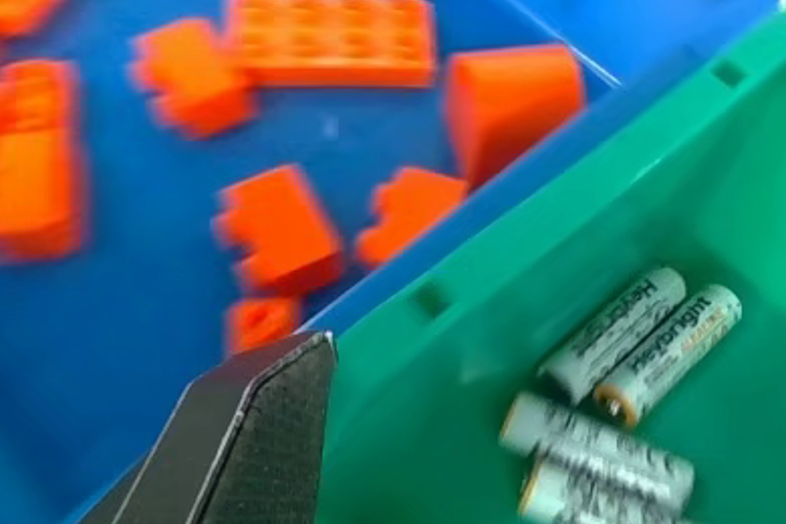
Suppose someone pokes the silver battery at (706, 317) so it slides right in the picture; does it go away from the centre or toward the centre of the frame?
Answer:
Away from the centre.
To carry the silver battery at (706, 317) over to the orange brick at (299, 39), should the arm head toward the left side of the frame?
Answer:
Yes.
